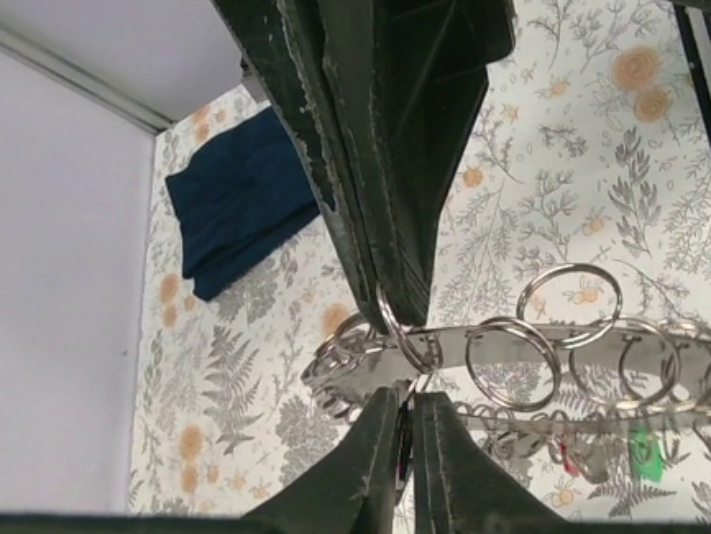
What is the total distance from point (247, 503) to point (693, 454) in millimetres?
436

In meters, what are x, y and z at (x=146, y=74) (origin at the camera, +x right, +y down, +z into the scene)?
(-0.289, -0.267, 0.950)

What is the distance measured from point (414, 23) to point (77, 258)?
0.800m

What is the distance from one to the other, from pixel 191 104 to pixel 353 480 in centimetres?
98.4

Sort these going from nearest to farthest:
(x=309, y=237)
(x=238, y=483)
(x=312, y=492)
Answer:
(x=312, y=492)
(x=238, y=483)
(x=309, y=237)

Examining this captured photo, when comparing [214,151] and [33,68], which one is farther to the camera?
[33,68]

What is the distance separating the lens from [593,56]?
1.806 ft

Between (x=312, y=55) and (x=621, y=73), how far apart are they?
0.476 m

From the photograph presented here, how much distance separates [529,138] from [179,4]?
505mm

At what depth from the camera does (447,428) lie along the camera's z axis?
0.112 m

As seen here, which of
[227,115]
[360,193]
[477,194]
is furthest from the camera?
[227,115]

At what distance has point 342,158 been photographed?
5.22 inches

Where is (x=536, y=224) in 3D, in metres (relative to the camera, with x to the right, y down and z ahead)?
(0.153, -0.036, 0.535)

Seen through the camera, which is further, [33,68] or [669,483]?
[33,68]

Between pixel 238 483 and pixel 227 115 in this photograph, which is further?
pixel 227 115

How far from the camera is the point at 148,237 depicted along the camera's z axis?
92.9 centimetres

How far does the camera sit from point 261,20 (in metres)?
0.133

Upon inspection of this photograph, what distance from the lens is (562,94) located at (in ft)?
1.835

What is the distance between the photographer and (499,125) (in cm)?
59.3

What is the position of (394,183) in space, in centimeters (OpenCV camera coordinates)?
(0.8, -1.7, 13.4)

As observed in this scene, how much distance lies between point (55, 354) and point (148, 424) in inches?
5.46

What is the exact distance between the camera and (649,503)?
407 mm

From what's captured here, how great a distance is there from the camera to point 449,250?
0.585 m
